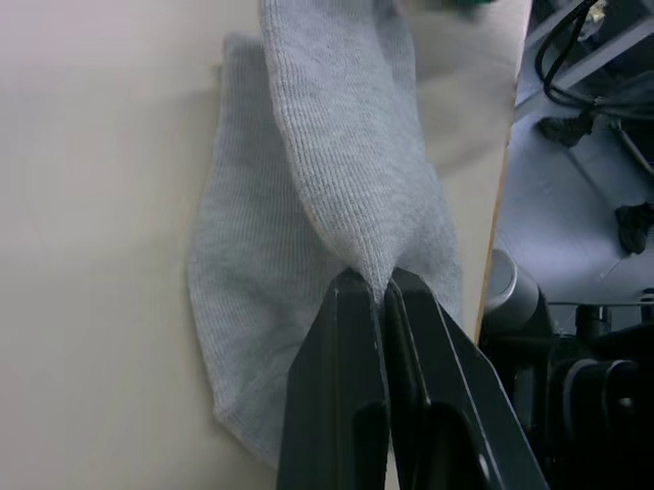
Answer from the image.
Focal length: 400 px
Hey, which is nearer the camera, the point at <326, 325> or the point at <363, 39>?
the point at <326, 325>
